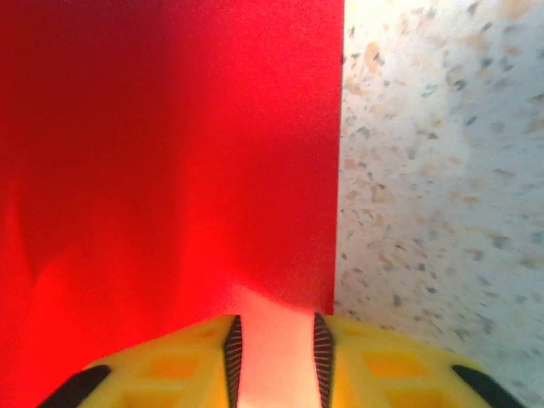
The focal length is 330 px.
**Question:** Can you estimate how far the surface at <206, 315> is from the surface at <376, 340>? Measure in m. Format: JSON
**Answer:** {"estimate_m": 0.062}

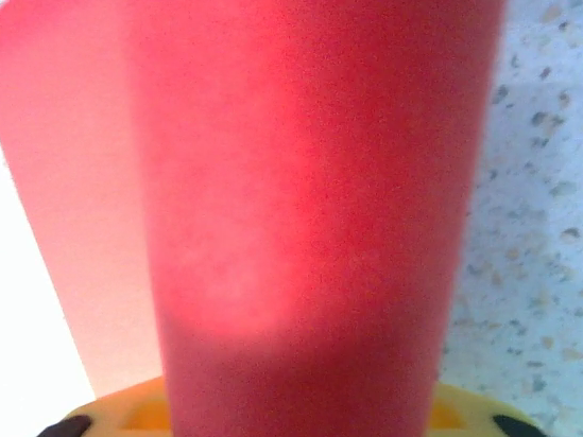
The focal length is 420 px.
**Question:** Can you estimate how far the surface at <530, 361> is from the surface at <537, 31>? Measure in m. Format: JSON
**Answer:** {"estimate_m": 0.062}

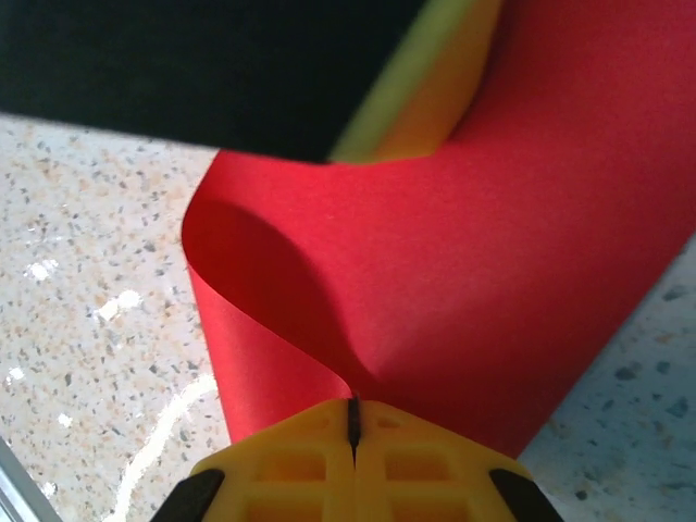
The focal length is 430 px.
**Question:** Can you estimate how far the surface at <434, 287> is from the surface at <447, 345>? Measure in m. Format: JSON
**Answer:** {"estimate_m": 0.013}

